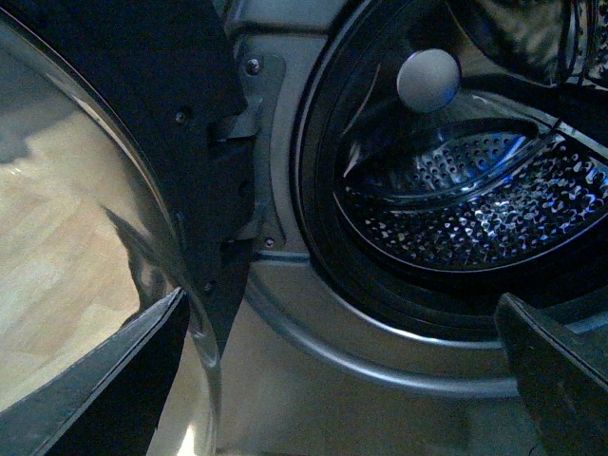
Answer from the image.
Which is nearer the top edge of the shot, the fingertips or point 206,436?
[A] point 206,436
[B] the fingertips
B
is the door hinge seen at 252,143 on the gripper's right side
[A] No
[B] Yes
A
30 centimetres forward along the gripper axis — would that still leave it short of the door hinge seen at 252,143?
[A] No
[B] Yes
A
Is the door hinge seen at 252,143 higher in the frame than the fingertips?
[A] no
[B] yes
B
